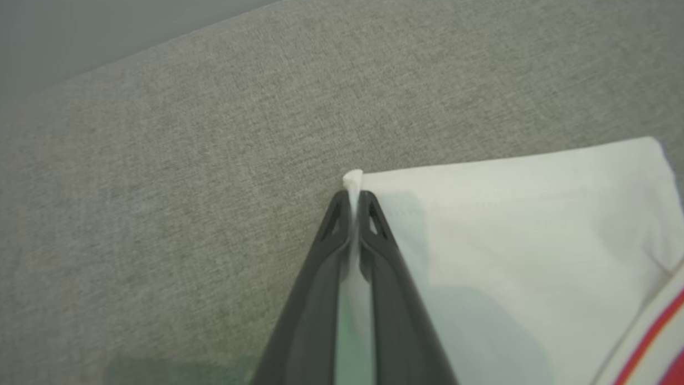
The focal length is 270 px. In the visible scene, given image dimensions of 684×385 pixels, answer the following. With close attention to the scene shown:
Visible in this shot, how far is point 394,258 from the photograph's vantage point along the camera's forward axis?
0.074m

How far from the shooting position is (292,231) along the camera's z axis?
98 mm

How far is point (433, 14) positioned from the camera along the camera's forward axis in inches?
4.92

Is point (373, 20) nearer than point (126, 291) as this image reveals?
No

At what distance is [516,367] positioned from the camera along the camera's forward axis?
86mm

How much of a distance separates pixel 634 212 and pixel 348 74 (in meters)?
0.123

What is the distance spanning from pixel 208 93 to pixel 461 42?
11.5 cm

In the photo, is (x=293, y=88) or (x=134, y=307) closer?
(x=134, y=307)

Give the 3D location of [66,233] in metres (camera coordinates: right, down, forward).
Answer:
(-0.106, 0.016, 0.101)

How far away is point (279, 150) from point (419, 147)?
0.055 metres

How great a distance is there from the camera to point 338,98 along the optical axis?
11.2 cm

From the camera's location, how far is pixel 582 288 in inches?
3.53

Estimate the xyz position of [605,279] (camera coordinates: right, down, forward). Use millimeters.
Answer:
(92, 30, 90)

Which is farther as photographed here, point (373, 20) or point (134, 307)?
point (373, 20)

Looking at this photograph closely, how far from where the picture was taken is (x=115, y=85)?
12.2cm

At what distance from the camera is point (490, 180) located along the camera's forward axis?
0.100 metres

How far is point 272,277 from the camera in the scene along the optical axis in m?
0.095

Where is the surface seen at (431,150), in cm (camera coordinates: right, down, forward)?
(3.5, -1.7, 10.5)

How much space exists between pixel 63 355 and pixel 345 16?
0.177 m

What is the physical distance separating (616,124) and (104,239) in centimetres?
20.8
